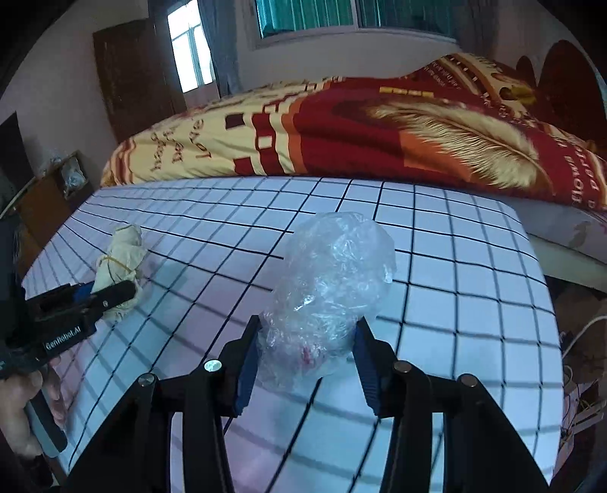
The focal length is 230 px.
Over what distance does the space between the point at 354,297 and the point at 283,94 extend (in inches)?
24.34

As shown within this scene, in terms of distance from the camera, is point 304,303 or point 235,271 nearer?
point 304,303

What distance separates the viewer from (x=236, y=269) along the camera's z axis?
0.23 metres

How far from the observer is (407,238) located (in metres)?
0.22

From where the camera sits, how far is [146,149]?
482 millimetres

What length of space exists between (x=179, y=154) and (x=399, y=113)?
46.2 cm

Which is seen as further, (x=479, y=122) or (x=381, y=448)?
(x=479, y=122)

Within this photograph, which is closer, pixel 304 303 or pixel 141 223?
pixel 304 303

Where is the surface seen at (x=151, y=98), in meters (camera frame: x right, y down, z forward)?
(-1.600, -1.692, 1.547)

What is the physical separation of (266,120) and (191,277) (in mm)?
289

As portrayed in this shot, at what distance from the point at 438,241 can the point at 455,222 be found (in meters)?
0.05

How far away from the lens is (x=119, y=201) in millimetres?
445

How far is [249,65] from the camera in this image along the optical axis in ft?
4.50

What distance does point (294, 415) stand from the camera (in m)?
0.13

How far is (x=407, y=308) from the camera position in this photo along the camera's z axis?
0.554ft

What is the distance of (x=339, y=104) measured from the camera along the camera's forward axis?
33.2cm

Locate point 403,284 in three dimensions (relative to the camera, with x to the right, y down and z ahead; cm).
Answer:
(8.2, 2.0, 18.5)

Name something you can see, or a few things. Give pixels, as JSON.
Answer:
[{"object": "wooden cabinet", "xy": [49, 197]}, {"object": "crumpled clear plastic bag", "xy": [330, 288]}]
